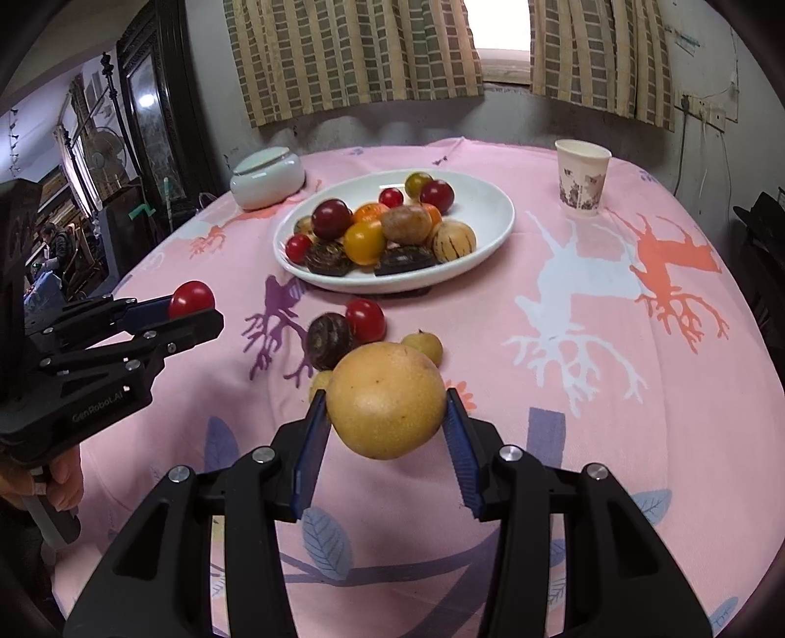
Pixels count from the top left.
In reality, the large yellow-orange fruit is 4.3 centimeters wide.
